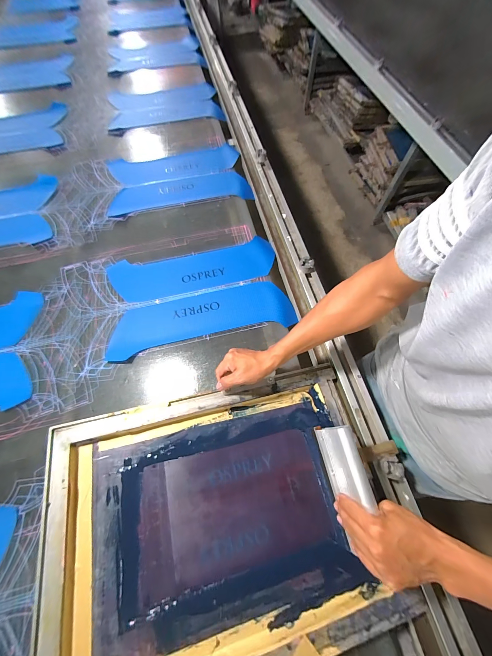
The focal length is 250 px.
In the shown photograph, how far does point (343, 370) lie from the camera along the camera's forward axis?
1.935ft

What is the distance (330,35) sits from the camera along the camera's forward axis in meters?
1.248

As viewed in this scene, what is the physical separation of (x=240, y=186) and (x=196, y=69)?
32.56 inches

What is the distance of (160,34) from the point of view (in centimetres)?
121.5

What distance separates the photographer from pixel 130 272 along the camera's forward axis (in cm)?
71.7

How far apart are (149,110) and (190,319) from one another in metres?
0.970

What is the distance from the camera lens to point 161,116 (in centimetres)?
98.0

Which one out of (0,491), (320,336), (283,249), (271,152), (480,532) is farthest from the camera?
(271,152)

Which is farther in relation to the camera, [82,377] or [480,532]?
[480,532]

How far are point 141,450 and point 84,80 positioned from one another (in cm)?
151.1

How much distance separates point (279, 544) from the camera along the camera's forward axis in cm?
47.1

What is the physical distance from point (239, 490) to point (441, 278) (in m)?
0.487

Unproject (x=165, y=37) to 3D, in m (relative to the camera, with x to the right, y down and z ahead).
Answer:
(-0.420, -1.513, 1.215)

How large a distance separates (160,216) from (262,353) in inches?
23.86

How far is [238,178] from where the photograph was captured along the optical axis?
860 mm

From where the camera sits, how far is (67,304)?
2.240ft

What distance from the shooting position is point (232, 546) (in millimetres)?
464

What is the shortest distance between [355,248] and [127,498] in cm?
168.5

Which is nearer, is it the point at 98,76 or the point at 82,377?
the point at 82,377

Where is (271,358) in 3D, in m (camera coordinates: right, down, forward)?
(0.048, 0.054, 0.483)

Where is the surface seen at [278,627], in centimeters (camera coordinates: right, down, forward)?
(5.1, 46.9, 42.4)

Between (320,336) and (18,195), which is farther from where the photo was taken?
(18,195)

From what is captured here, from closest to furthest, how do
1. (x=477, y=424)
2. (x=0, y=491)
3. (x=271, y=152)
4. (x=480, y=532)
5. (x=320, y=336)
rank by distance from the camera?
(x=477, y=424)
(x=320, y=336)
(x=0, y=491)
(x=480, y=532)
(x=271, y=152)
